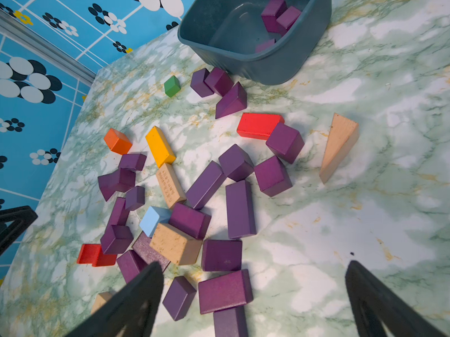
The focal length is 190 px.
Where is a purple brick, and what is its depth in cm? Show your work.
Location: (211, 178)
Endpoints: (196, 179), (214, 193)
Apparent span = sqrt((214 - 196)^2 + (193 - 179)^2) = 23 px
Actual span: about 3.1 cm
Distance = focal length * actual span / apparent span = 190 * 3.1 / 23 = 25.6 cm
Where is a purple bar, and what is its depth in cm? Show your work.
Location: (222, 253)
Endpoints: (201, 255), (241, 256)
Apparent span = sqrt((241 - 201)^2 + (256 - 255)^2) = 40 px
Actual span: about 4.4 cm
Distance = focal length * actual span / apparent span = 190 * 4.4 / 40 = 20.9 cm
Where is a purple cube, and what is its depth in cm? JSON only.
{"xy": [181, 292], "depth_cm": 21.4}
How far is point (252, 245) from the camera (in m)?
0.212
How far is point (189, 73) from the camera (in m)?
0.387
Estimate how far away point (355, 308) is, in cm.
8.4
